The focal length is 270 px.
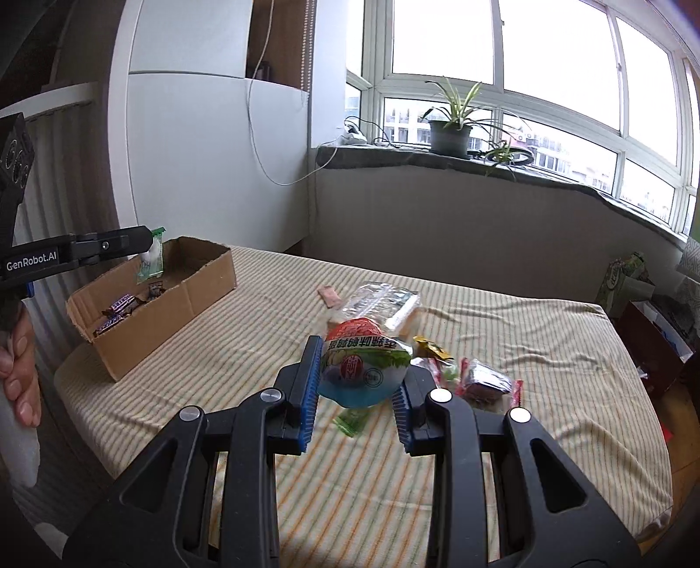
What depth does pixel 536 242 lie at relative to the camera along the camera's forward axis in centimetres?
68.7

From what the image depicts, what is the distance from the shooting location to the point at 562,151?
1073 millimetres

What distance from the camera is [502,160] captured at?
0.60 metres

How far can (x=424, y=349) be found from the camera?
0.29 meters

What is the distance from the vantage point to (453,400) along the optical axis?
0.07 metres

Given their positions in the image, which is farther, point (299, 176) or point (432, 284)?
point (299, 176)

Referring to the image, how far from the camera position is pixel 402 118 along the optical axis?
1352 mm

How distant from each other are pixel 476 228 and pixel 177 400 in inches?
31.95

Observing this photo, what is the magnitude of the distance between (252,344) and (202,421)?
247mm

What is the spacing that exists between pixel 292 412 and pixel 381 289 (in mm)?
283

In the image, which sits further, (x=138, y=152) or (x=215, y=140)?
(x=215, y=140)

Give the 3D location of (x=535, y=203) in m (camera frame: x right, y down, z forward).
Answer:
(0.545, -0.216, 0.641)

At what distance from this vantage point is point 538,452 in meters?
0.05

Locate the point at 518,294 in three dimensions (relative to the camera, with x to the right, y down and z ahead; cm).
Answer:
(55.7, 6.0, 77.4)

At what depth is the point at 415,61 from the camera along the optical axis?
1145 millimetres

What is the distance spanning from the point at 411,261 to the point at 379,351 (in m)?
0.80

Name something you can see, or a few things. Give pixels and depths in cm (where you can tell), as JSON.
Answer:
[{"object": "white cabinet", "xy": [197, 131], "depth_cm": 41.7}, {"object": "cardboard box", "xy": [184, 306], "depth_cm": 30.1}, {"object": "clear biscuit pack", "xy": [381, 302]}, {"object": "packet", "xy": [151, 260], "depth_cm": 29.7}, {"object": "pink sachet", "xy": [329, 296], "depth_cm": 38.6}]

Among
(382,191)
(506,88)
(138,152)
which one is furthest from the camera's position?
(506,88)
